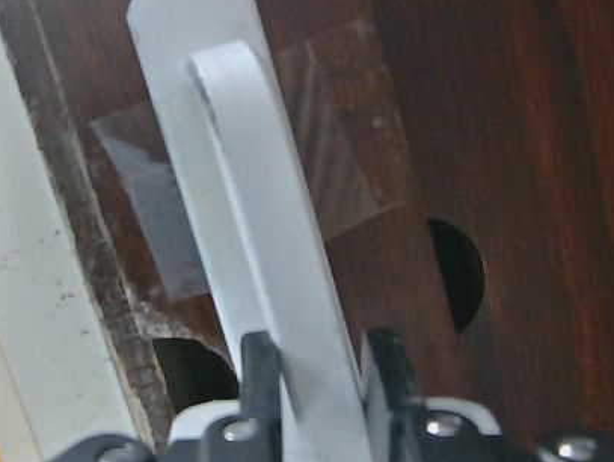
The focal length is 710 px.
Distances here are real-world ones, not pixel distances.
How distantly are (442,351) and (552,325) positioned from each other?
0.04m

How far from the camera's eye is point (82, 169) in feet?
0.63

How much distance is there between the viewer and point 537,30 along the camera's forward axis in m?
0.21

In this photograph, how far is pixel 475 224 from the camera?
0.21m

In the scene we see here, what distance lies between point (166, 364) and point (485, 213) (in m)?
0.10

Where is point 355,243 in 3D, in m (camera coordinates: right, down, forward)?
(0.014, 0.004, 0.206)

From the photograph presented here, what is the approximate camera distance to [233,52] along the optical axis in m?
0.15

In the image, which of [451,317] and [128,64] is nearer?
[128,64]

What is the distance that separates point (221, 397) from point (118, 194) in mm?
67

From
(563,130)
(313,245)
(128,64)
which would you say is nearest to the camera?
(313,245)

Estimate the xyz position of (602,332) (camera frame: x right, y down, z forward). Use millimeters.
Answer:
(92, 31, 226)

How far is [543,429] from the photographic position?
0.23 metres

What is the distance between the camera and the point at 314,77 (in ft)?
0.65

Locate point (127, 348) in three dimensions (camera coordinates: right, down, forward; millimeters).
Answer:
(-51, 33, 200)

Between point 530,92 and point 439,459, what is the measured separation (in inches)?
5.41

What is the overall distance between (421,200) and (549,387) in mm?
73

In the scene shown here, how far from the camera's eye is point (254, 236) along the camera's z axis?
14.9cm

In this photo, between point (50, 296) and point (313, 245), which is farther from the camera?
point (50, 296)

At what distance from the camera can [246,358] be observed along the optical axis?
0.464 feet

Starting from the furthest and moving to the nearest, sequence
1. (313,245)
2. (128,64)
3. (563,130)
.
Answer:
(563,130)
(128,64)
(313,245)

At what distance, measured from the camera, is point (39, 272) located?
0.20 meters

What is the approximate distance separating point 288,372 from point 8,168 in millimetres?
99

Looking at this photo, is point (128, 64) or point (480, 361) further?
point (480, 361)
